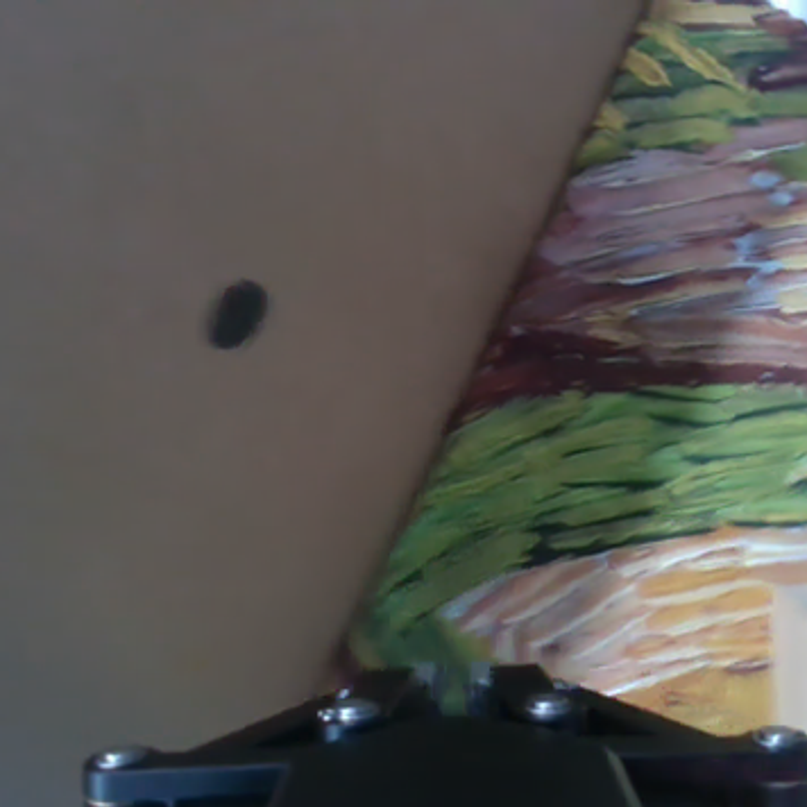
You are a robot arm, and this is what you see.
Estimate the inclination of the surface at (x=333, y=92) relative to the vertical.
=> Roughly 26 degrees.
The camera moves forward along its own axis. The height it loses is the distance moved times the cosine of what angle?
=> Roughly 5 degrees.
